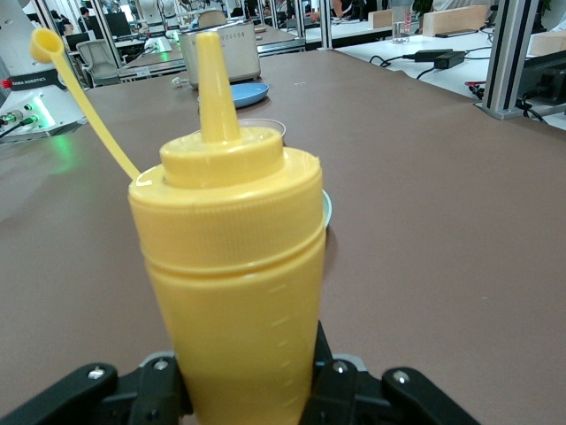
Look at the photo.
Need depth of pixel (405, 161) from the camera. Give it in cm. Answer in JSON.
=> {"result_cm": 49.7}
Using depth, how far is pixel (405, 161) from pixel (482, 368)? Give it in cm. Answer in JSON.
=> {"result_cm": 33.0}
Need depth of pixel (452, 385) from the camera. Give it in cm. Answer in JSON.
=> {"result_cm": 21.6}
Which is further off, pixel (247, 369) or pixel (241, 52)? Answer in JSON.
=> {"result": "pixel (241, 52)"}
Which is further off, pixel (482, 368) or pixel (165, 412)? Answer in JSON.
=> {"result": "pixel (482, 368)"}
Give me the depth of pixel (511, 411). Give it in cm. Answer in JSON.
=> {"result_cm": 19.9}
